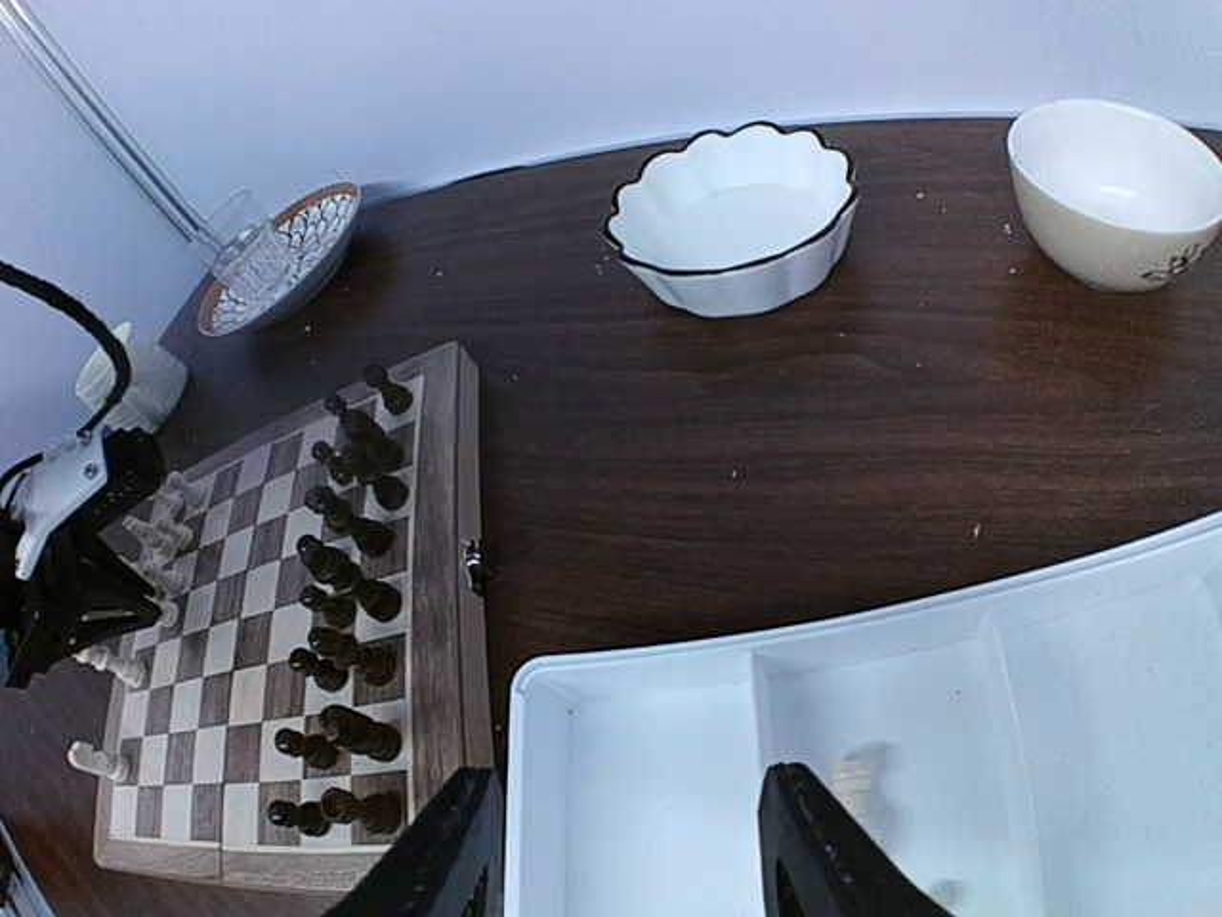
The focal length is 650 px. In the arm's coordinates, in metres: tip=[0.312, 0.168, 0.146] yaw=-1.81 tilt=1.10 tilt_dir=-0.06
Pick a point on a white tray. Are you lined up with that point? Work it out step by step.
White tray: at (1033, 715)
Spot straight below the gripper: (766, 834)
Error right in the image ≈ 0.100 m
Error up in the image ≈ 0.022 m
Image right, in the arm's axes = (cos(yaw), sin(yaw)) = (cos(-1.81), sin(-1.81)) = (-0.237, -0.972)
Image up, in the arm's axes = (-sin(yaw), cos(yaw)) = (0.972, -0.237)
Move = error right × image right + error up × image up = 0.100 × (-0.237, -0.972) + 0.022 × (0.972, -0.237) = (-0.002, -0.102) m
Target = tip + move = (0.312, 0.168) + (-0.002, -0.102) = (0.310, 0.066) m
Length of the move = √((-0.002)² + (-0.102)²) = 0.102 m
Lined up (within 0.02 m)? 0.102 ≥ 0.02, so no
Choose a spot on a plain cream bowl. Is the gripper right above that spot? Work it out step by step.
Plain cream bowl: at (1117, 190)
Spot straight below the gripper: (766, 834)
Error right in the image ≈ 0.246 m
Error up in the image ≈ 0.252 m
Image right, in the arm's axes = (cos(yaw), sin(yaw)) = (cos(-1.81), sin(-1.81)) = (-0.237, -0.972)
Image up, in the arm's axes = (-sin(yaw), cos(yaw)) = (0.972, -0.237)
Move = error right × image right + error up × image up = 0.246 × (-0.237, -0.972) + 0.252 × (0.972, -0.237) = (0.187, -0.299) m
Target = tip + move = (0.312, 0.168) + (0.187, -0.299) = (0.499, -0.131) m
Length of the move = √(0.187² + (-0.299)²) = 0.353 m
Lined up (within 0.02 m)? 0.353 ≥ 0.02, so no
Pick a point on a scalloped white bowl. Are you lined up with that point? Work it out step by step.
Scalloped white bowl: at (732, 224)
Spot straight below the gripper: (766, 834)
Error right in the image ≈ 0.028 m, after correcting for the viewing angle (in raw pixels, the point is left of the landing spot)
Error up in the image ≈ 0.318 m
Image right, in the arm's axes = (cos(yaw), sin(yaw)) = (cos(-1.81), sin(-1.81)) = (-0.237, -0.972)
Image up, in the arm's axes = (-sin(yaw), cos(yaw)) = (0.972, -0.237)
Move = error right × image right + error up × image up = 0.028 × (-0.237, -0.972) + 0.318 × (0.972, -0.237) = (0.302, -0.103) m
Target = tip + move = (0.312, 0.168) + (0.302, -0.103) = (0.614, 0.065) m
Length of the move = √(0.302² + (-0.103)²) = 0.319 m
Lined up (within 0.02 m)? 0.319 ≥ 0.02, so no
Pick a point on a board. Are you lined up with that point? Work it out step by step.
Board: at (184, 816)
Spot straight below the gripper: (766, 834)
Error right in the image ≈ -0.283 m
Error up in the image ≈ -0.010 m, after correcting for the viewing angle (in raw pixels, the point is above the landing spot)
Image right, in the arm's axes = (cos(yaw), sin(yaw)) = (cos(-1.81), sin(-1.81)) = (-0.237, -0.972)
Image up, in the arm's axes = (-sin(yaw), cos(yaw)) = (0.972, -0.237)
Move = error right × image right + error up × image up = -0.283 × (-0.237, -0.972) + (-0.010) × (0.972, -0.237) = (0.057, 0.277) m
Target = tip + move = (0.312, 0.168) + (0.057, 0.277) = (0.369, 0.445) m
Length of the move = √(0.057² + 0.277²) = 0.283 m
Lined up (within 0.02 m)? 0.283 ≥ 0.02, so no
